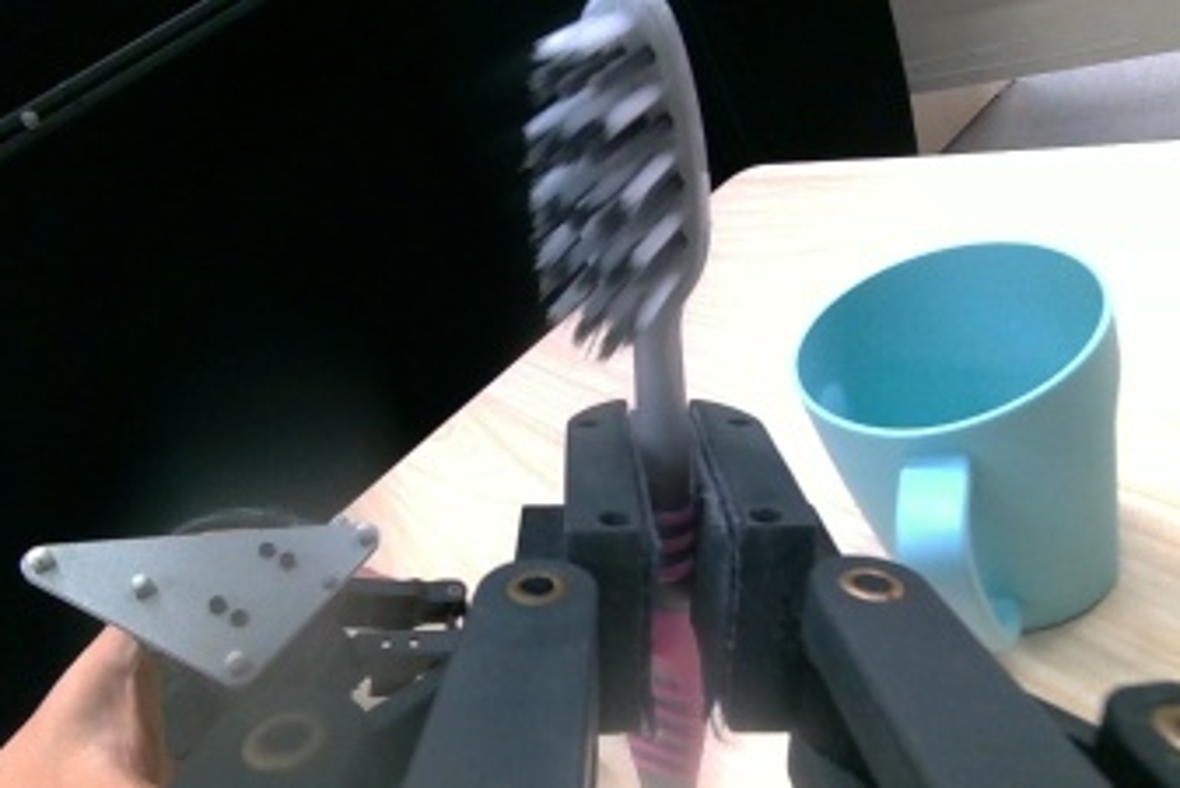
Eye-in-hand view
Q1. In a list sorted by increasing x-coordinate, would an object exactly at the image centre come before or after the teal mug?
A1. Before.

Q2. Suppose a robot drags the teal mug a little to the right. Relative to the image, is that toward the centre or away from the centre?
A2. Away from the centre.

